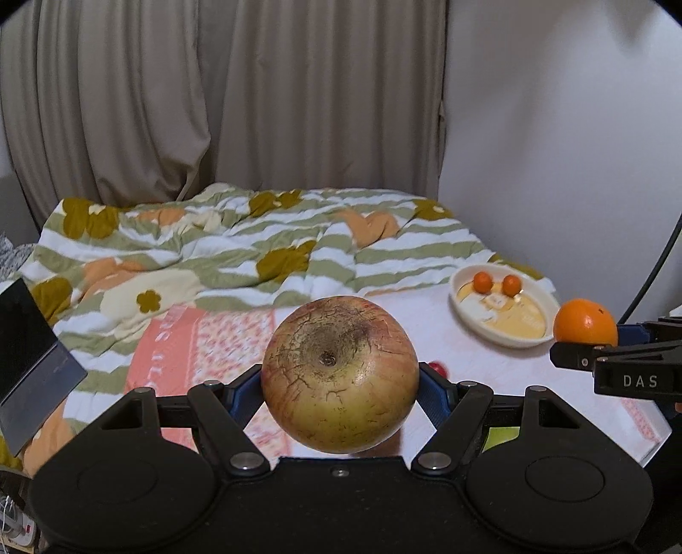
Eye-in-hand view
Camera-to-russeted apple near (338, 374) range? Answer: 11.4 cm
Camera-to-spot at pixel (220, 267) range? Answer: 84.0 cm
Camera-to-spot at pixel (283, 102) range? Answer: 120.5 cm
Camera-to-spot at pixel (192, 157) range? Answer: 111.8 cm
Camera-to-spot at pixel (432, 85) range? Answer: 123.4 cm
Camera-to-spot at pixel (493, 63) range? Answer: 89.3 cm
The spot at pixel (484, 275) vs the spot at pixel (127, 356): is the first one farther from the camera? Answer: no
